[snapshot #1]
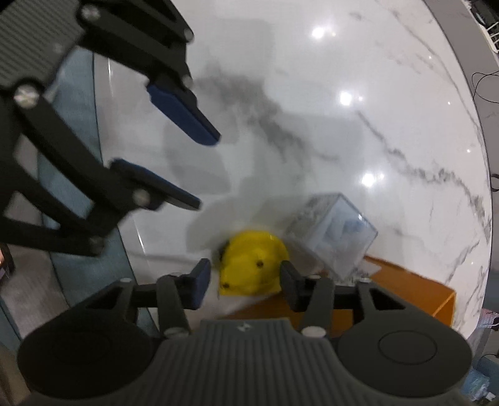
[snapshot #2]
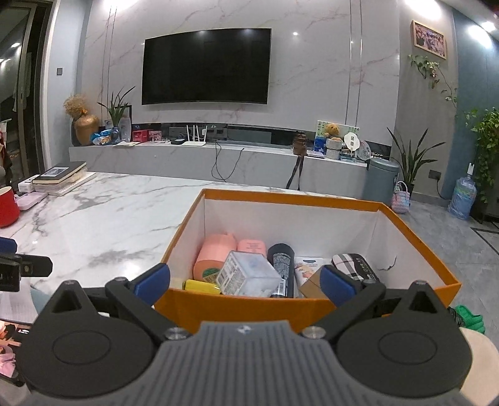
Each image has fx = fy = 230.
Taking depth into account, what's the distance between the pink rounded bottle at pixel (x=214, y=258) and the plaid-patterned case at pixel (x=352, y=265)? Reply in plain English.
That's roughly 8.6 inches.
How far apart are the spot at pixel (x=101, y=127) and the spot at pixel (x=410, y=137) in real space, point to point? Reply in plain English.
About 128.9 inches apart.
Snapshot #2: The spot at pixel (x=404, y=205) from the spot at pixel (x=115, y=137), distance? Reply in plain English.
I get 109.4 inches.
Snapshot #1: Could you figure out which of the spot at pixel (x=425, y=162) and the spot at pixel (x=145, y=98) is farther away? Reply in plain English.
The spot at pixel (x=425, y=162), I'd say.
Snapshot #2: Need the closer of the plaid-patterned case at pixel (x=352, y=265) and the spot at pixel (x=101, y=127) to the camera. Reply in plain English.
The plaid-patterned case at pixel (x=352, y=265), it seems.
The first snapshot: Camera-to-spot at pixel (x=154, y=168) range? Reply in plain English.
About 6.9 inches.
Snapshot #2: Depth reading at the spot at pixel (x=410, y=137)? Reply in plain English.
The depth is 68.5 inches.
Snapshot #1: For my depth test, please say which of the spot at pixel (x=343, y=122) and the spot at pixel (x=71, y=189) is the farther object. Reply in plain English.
The spot at pixel (x=343, y=122) is more distant.
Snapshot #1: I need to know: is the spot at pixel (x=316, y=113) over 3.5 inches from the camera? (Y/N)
Y.
